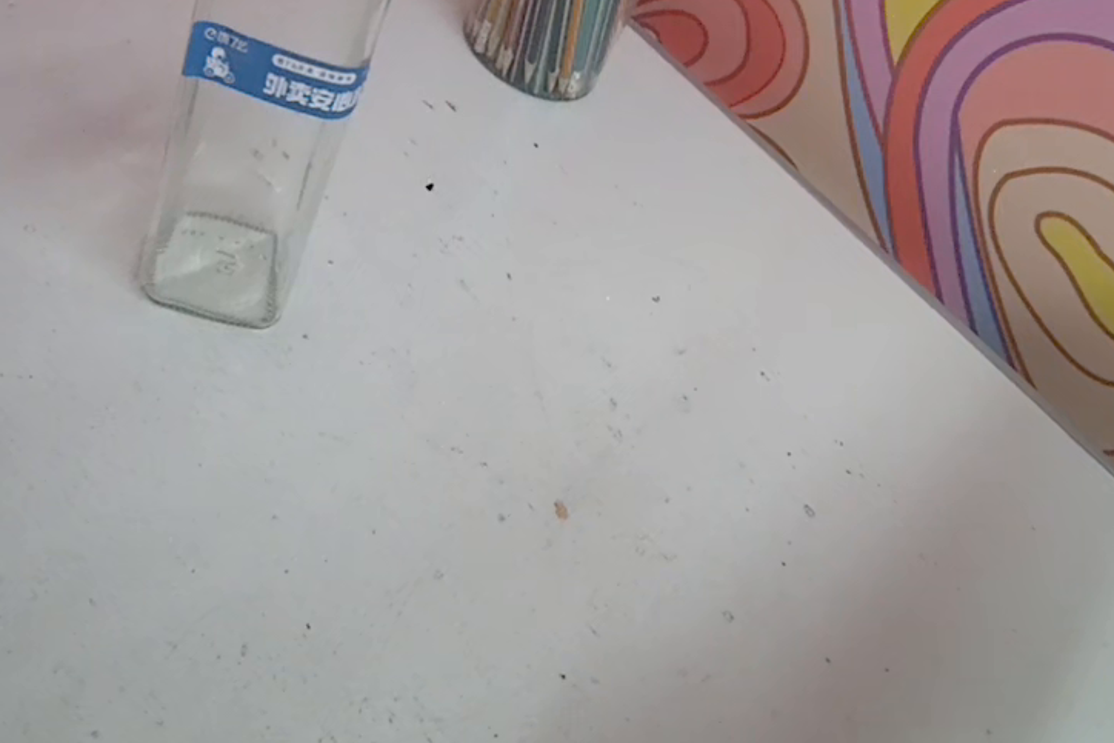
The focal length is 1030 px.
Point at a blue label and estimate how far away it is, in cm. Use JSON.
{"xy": [228, 57], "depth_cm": 31.6}
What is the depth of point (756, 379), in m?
0.506
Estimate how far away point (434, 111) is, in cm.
54.0
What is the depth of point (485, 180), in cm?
51.9
